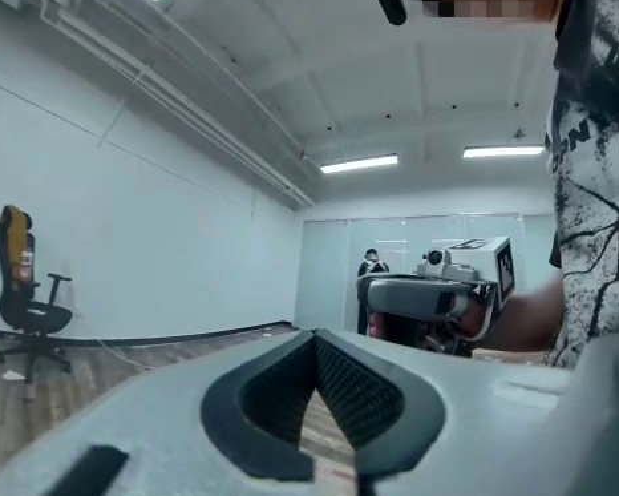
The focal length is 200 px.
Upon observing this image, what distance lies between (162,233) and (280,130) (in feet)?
8.77

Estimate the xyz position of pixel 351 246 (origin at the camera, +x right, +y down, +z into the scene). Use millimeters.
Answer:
(848, -23, 3997)

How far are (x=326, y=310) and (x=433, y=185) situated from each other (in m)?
3.27

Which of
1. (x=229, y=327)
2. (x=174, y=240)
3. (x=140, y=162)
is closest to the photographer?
(x=140, y=162)

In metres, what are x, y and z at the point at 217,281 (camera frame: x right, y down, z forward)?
(-1.400, 0.517, 2.882)

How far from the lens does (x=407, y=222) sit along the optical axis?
11.689ft

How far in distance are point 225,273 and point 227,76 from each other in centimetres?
295.3

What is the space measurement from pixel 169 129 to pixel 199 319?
265.9cm

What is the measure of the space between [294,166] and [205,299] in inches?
120.58

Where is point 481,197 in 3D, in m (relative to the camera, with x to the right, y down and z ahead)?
(3.163, -0.881, 2.924)

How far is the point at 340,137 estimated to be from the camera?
341.9 centimetres

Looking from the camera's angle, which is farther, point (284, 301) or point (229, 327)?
point (284, 301)

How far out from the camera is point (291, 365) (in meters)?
0.09

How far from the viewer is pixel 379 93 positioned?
2451 millimetres

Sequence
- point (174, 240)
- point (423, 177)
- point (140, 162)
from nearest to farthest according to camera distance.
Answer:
point (140, 162) < point (174, 240) < point (423, 177)

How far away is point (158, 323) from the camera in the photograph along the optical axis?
211.1 cm

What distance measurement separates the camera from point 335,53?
189.8 centimetres

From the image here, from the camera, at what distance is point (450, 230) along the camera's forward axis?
3156 millimetres

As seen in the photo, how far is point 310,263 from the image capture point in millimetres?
4357

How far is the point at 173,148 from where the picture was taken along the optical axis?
2.16 metres

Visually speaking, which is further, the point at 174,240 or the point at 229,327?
the point at 229,327

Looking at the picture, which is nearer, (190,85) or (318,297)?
(190,85)

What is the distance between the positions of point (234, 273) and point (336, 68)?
3449 millimetres
